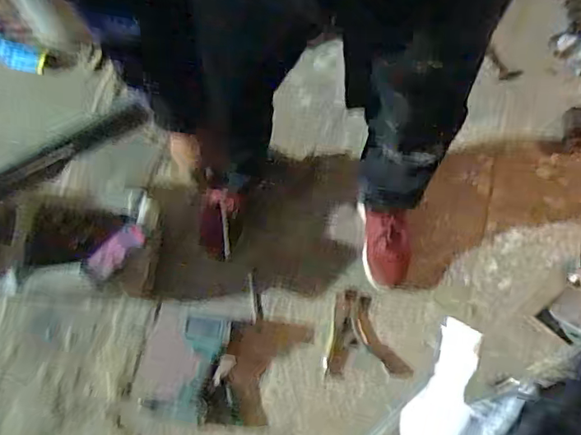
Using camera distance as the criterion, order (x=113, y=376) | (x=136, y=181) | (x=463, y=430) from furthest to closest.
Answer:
(x=136, y=181) > (x=113, y=376) > (x=463, y=430)

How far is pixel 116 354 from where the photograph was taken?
3.823ft

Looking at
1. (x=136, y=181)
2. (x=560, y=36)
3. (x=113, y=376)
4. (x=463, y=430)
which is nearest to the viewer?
(x=463, y=430)

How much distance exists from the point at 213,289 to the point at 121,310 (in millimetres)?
229

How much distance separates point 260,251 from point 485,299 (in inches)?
21.16

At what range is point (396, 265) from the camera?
47.75 inches

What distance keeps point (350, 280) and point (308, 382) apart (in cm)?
26.2

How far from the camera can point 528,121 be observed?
56.00 inches

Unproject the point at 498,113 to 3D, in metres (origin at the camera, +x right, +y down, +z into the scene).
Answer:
(0.534, -0.263, 1.430)

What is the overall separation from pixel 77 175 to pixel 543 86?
1.251m

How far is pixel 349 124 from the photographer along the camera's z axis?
1.404 m

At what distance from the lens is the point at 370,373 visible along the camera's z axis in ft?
3.780

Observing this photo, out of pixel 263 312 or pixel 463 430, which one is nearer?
pixel 463 430

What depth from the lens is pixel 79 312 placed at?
1.160 m

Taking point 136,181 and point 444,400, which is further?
point 136,181

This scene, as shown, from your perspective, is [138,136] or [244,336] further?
[138,136]

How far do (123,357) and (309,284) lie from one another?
467 millimetres

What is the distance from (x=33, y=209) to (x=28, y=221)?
3.8 cm

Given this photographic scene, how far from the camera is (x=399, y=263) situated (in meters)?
1.216

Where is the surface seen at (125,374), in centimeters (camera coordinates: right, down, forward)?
(-37.8, 36.0, 115.2)

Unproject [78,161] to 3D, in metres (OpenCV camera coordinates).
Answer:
(-0.566, -0.148, 1.384)

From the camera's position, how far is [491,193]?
4.449 ft

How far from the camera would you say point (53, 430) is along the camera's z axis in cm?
109.5
